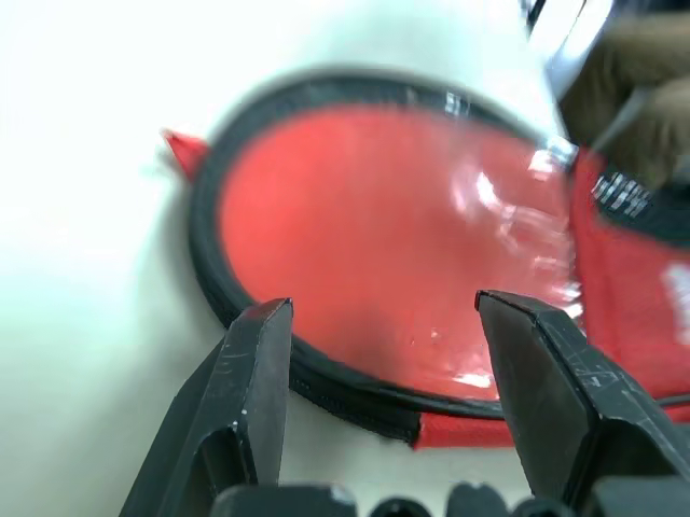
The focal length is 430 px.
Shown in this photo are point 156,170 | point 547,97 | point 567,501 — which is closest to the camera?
point 567,501

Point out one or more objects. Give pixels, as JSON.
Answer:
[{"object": "glossy clear panel", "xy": [431, 225]}]

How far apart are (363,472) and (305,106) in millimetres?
155

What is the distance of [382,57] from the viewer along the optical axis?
26.6 cm

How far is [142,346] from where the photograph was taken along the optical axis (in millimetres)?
123

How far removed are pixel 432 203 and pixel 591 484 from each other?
136 mm

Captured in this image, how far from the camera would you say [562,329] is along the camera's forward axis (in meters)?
0.07

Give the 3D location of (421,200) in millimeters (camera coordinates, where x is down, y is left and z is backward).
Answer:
(-26, -33, -183)

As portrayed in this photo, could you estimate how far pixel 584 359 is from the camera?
0.224 ft

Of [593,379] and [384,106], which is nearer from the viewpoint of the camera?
[593,379]

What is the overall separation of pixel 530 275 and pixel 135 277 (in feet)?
0.50

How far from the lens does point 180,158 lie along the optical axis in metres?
0.17

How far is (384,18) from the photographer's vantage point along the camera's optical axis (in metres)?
0.30

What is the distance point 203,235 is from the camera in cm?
13.9

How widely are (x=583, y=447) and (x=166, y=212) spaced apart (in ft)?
0.47

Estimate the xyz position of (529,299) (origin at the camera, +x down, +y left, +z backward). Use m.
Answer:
(0.009, -0.040, -0.090)

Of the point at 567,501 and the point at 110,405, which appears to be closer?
the point at 567,501

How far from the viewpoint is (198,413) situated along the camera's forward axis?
0.204 feet
